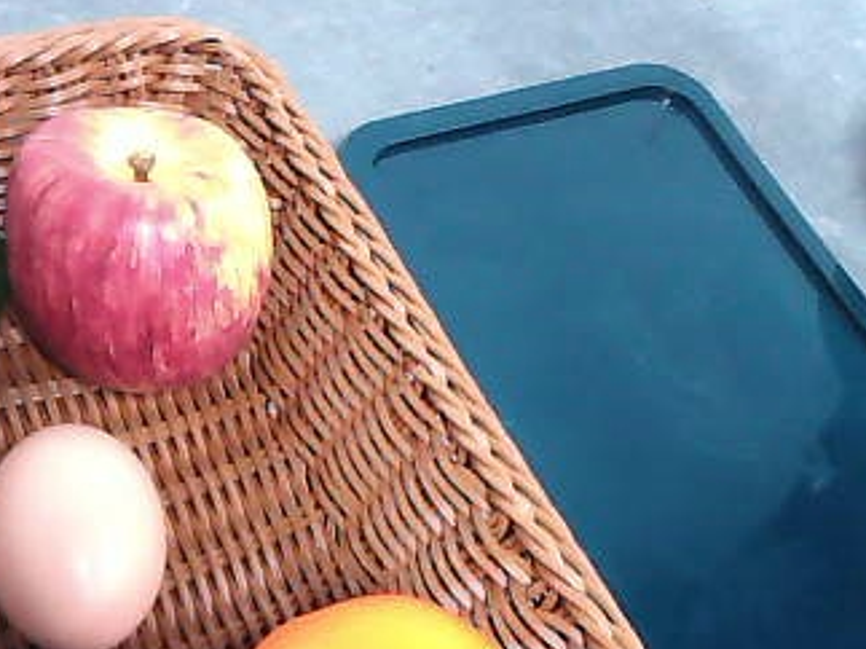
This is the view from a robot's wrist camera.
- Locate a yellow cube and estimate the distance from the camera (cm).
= No yellow cube in this image
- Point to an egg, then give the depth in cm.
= x=76, y=540, 28.7 cm
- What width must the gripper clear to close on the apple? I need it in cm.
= 6.7
